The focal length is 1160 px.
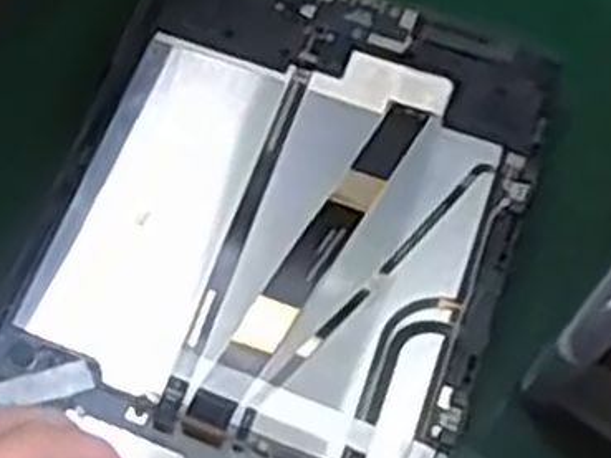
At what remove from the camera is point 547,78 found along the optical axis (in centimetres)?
44.5

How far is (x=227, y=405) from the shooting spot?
36.7cm

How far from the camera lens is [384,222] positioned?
1.341 ft

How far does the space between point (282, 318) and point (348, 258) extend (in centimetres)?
3.3

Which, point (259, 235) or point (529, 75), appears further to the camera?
point (529, 75)

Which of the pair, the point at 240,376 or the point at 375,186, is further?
the point at 375,186

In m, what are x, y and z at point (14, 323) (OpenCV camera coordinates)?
(-0.093, 0.030, 0.362)

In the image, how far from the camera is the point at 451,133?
0.428 m

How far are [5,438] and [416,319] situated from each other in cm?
14.4

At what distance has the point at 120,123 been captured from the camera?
414 millimetres

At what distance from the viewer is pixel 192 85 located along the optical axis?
16.53 inches

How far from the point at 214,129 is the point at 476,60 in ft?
0.326

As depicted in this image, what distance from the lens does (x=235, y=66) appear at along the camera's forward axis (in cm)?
42.8

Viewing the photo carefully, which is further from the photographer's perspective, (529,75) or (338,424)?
(529,75)

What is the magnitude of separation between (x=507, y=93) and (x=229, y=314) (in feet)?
0.439

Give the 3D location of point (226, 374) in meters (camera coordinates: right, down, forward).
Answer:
(-0.025, 0.047, 0.371)

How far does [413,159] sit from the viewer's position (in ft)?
1.384

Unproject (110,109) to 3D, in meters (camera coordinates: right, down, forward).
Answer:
(-0.070, -0.043, 0.414)

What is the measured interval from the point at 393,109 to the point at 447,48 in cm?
3.3

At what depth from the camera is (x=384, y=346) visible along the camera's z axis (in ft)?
1.264

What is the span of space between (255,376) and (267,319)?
20 mm
